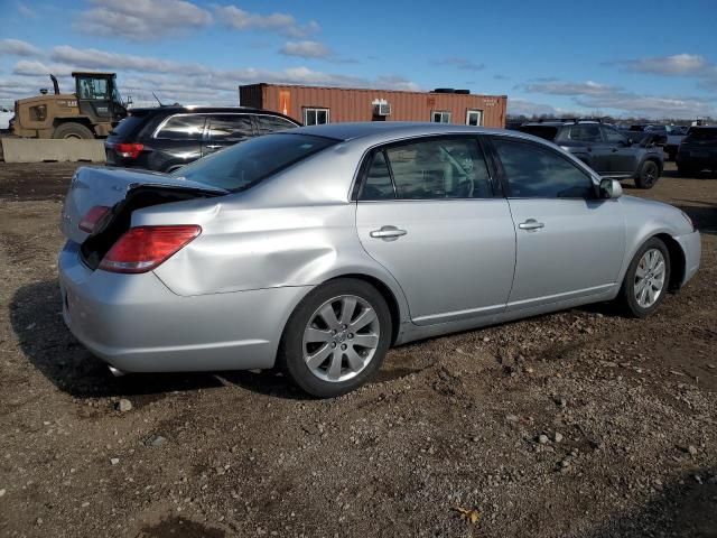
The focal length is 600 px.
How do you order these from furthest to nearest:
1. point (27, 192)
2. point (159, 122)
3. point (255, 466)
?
point (27, 192) > point (159, 122) > point (255, 466)

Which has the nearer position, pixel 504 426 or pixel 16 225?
pixel 504 426

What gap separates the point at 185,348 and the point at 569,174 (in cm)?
300

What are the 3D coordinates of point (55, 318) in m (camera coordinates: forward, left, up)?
(4.51, 2.29, -0.38)

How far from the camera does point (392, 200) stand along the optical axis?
136 inches

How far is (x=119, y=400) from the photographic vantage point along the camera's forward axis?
3.32 m

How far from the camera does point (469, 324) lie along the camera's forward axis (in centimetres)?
390

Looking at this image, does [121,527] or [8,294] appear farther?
[8,294]

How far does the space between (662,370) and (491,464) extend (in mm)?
1741

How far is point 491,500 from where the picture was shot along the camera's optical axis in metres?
2.52

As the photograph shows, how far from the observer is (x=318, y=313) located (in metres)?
3.21

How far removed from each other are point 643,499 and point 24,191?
546 inches

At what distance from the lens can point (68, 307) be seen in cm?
320

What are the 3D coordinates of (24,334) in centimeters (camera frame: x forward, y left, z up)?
(423, 237, -47)

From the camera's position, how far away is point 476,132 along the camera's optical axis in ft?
13.0

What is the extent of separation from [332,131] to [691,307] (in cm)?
354

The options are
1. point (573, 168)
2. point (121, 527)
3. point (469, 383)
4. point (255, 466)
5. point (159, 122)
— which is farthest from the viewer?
point (159, 122)

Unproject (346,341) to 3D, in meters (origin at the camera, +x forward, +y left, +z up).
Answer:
(3.36, 0.07, -0.41)

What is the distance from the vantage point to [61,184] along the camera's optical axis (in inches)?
573

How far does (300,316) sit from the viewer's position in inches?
123

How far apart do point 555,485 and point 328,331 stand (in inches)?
53.8

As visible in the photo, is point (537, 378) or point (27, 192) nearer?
point (537, 378)

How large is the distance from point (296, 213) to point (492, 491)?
1.64m
